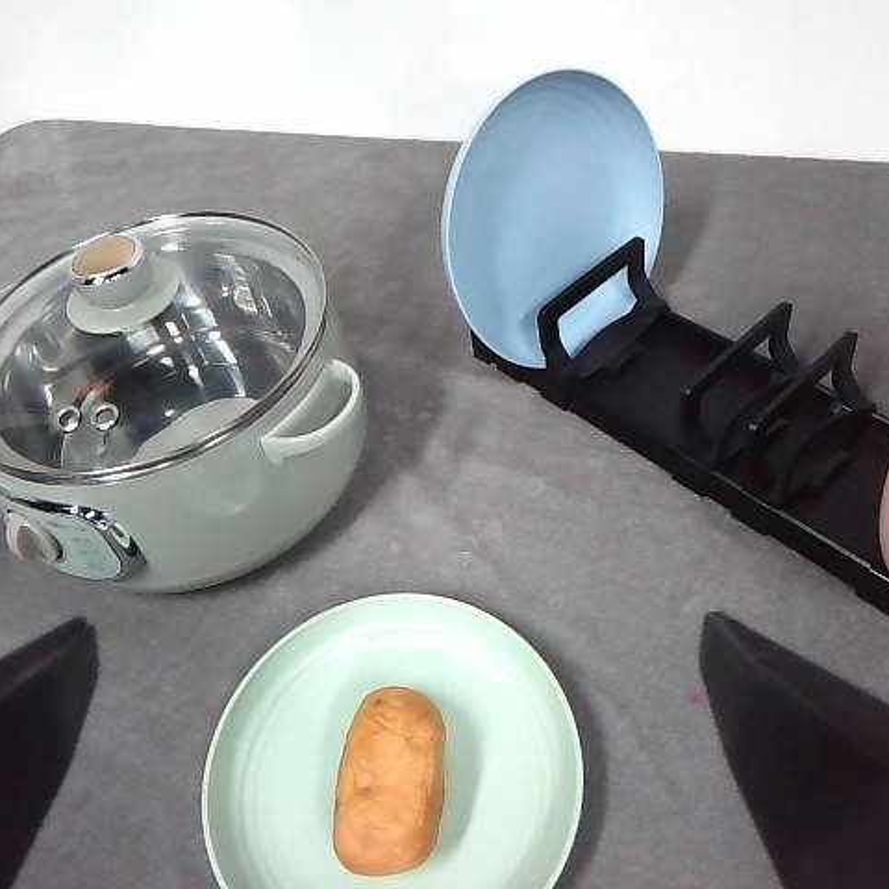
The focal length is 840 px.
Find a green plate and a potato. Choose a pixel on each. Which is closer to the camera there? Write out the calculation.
Green plate: at (513, 745), depth ≈ 45.3 cm
Potato: at (389, 795), depth ≈ 39.9 cm
Depths: 39.9 < 45.3
Closer to the camera: potato
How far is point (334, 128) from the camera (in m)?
0.928
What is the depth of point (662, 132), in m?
0.795
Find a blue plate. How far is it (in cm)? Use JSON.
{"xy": [558, 175], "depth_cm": 59.7}
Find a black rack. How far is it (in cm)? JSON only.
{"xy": [760, 452], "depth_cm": 50.7}
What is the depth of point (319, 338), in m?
0.502
